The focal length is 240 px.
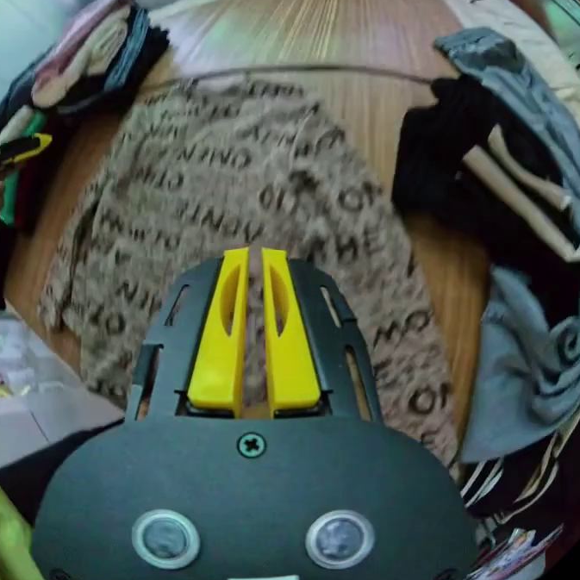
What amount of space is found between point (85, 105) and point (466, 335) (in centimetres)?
108.5

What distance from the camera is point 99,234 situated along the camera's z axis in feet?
1.38

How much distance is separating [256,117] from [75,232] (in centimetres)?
51.6

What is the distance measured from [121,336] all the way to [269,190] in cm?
39.2

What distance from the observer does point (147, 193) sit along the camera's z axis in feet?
1.36

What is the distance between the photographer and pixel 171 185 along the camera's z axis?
1.335 ft

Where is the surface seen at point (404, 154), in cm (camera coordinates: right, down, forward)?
(19.3, -21.1, 33.2)

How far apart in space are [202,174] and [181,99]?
0.28 meters

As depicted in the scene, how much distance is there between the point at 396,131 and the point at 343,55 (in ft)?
0.87

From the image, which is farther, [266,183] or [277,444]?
[266,183]

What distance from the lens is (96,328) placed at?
0.40 meters

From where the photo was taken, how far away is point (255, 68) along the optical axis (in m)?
0.42

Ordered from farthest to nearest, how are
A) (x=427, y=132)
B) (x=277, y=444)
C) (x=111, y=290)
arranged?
(x=111, y=290) → (x=427, y=132) → (x=277, y=444)

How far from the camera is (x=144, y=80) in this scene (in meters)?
0.49

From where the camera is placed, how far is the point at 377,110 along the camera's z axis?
0.36 meters

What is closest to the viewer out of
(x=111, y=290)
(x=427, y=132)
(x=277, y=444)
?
(x=277, y=444)

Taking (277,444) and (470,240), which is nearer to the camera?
(277,444)

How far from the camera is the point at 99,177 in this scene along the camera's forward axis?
448mm

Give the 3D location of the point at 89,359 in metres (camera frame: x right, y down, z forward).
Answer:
(-0.422, 0.164, 0.395)

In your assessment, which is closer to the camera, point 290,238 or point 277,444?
point 277,444

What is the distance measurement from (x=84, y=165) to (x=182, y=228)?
515 mm

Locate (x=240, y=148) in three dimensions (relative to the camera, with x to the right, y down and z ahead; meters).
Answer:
(-0.088, -0.262, 0.393)

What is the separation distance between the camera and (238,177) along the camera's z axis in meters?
0.39
